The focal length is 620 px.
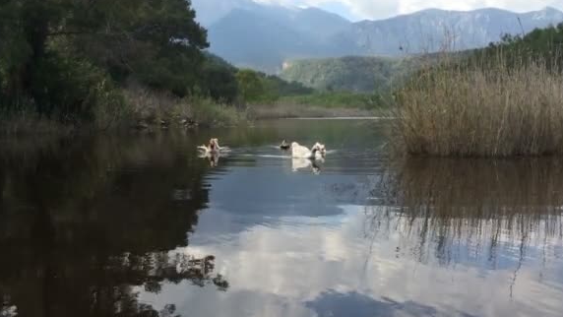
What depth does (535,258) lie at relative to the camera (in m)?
3.93

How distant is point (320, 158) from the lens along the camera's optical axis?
10949mm

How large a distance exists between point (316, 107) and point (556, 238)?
55465mm

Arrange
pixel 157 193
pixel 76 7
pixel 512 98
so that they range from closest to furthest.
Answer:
pixel 157 193 < pixel 512 98 < pixel 76 7

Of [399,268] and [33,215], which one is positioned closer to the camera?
[399,268]

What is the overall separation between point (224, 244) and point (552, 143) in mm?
7466

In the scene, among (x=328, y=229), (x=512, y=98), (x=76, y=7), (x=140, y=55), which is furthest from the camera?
(x=140, y=55)

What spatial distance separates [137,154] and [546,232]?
27.3 feet

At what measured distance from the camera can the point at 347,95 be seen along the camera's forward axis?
73.8 metres

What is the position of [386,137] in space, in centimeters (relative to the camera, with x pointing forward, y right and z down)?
(1129, 190, -38)

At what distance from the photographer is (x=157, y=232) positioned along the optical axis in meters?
4.57

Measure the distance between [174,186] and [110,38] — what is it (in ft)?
55.2

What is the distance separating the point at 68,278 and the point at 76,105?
1623cm

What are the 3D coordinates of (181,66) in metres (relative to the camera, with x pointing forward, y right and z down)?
(35.41, -5.67, -5.22)

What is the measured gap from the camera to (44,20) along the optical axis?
17384 mm

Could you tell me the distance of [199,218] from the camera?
514 cm

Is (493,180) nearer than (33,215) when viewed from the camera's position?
No

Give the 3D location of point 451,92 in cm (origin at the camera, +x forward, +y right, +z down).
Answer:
(932, 253, -99)

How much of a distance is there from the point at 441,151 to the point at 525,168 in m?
1.57

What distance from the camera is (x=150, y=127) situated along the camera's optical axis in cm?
2355

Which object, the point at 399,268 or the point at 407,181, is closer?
the point at 399,268

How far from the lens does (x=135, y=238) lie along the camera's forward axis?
4.35 metres

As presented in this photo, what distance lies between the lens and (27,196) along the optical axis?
6.19 metres
